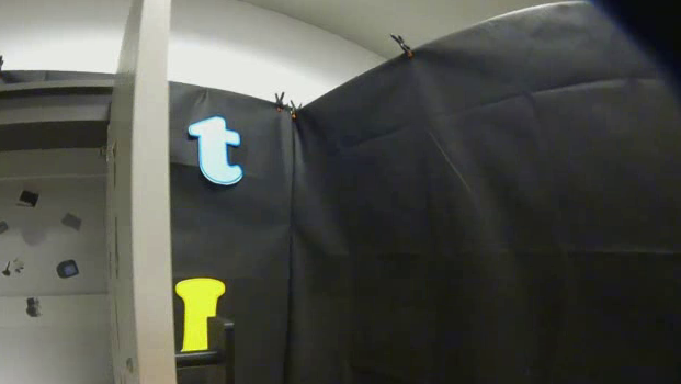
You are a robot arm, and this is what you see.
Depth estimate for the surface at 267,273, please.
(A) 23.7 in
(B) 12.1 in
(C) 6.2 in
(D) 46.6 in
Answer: D
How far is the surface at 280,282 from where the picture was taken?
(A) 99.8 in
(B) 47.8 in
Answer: B
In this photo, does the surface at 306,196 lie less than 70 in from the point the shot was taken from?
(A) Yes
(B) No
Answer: A
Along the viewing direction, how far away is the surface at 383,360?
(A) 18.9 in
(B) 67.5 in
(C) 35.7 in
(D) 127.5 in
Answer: C
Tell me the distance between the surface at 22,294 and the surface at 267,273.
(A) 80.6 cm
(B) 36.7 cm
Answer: A
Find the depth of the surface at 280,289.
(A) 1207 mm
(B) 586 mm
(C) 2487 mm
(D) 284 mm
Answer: A
